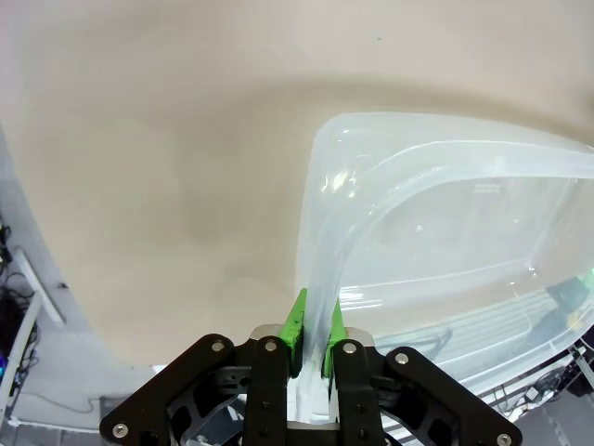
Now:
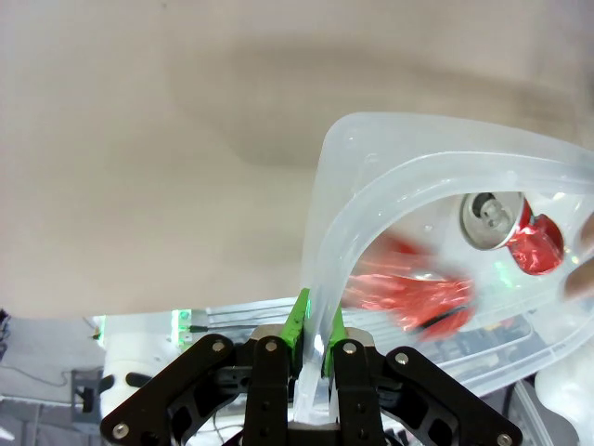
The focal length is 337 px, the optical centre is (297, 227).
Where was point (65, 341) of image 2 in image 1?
[95, 367]
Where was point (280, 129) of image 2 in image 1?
[561, 120]
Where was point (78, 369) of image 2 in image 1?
[107, 396]
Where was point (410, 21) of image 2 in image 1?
out of view
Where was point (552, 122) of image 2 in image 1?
out of view
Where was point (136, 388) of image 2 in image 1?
hidden
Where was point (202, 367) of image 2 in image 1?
on the gripper
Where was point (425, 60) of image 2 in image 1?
out of view
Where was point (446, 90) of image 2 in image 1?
out of view
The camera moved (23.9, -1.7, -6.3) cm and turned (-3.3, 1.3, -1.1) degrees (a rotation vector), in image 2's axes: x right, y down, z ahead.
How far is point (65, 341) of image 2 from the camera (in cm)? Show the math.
Match in image 1: (95, 367)
Lens distortion: too large to triangulate
Estimated depth ≈ 176.5 cm
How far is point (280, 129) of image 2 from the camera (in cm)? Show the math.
Match in image 1: (561, 120)
Lens distortion: too large to triangulate
Estimated depth ≈ 27.9 cm
